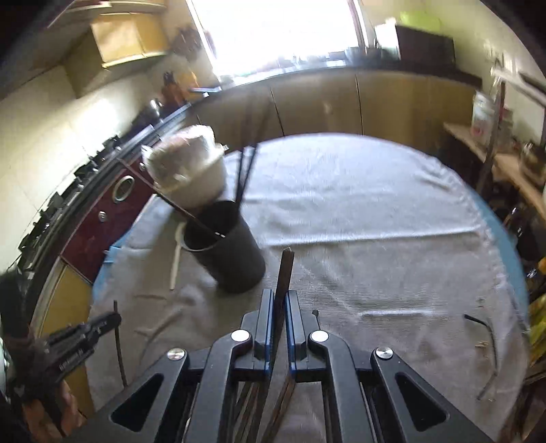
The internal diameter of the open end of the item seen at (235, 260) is 6.9 cm.
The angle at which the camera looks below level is 42 degrees.
